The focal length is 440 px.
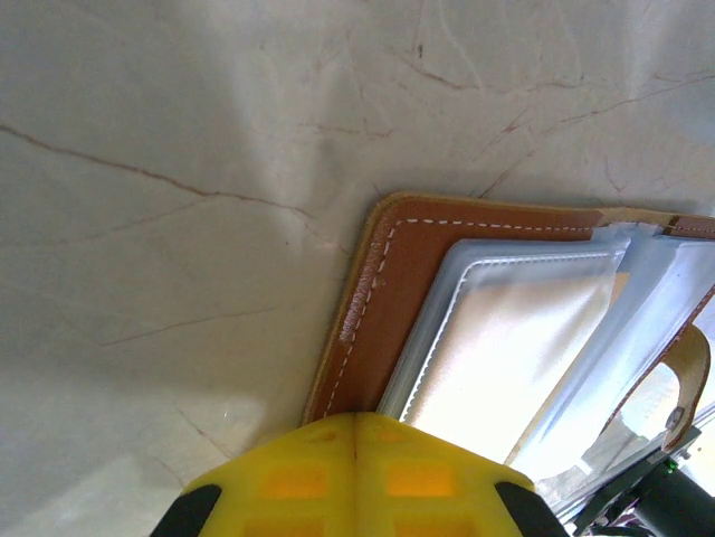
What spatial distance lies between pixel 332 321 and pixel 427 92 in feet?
0.131

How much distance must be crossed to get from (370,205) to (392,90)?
0.017 meters

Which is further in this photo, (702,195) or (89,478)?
(702,195)

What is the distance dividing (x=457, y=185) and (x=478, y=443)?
76 mm

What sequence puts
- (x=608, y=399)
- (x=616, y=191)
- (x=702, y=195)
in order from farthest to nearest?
(x=608, y=399), (x=702, y=195), (x=616, y=191)

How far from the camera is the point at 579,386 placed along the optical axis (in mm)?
136

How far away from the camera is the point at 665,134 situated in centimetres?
10.2

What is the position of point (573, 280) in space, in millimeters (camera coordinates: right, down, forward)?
(47, 2, 93)

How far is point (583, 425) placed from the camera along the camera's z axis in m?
0.164

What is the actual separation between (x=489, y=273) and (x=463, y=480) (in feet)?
0.110

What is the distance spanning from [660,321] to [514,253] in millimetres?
105

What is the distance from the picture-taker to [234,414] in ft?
0.253

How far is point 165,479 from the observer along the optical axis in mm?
77

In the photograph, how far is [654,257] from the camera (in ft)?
0.378

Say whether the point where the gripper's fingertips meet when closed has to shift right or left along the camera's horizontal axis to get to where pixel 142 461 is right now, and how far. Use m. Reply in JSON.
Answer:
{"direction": "left", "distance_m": 0.035}

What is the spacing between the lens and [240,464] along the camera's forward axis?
0.068 metres

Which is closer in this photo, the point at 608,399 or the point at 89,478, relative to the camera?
the point at 89,478

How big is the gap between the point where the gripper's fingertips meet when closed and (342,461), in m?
0.025

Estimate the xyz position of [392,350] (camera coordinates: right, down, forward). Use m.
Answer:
(0.008, 0.015, 0.082)

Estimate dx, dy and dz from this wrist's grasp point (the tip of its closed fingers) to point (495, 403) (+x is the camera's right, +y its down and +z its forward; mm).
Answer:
(35, -3, 14)

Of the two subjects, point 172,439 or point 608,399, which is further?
point 608,399

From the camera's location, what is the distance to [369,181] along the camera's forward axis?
0.064 meters

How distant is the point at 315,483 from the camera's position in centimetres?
6.8

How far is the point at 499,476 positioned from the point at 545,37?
0.067m

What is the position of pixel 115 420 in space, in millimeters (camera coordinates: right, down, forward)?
(-35, 22, 64)

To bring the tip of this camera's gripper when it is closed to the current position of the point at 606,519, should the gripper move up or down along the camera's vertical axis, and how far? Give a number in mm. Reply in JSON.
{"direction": "down", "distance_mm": 206}

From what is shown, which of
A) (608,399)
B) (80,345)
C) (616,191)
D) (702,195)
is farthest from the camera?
(608,399)
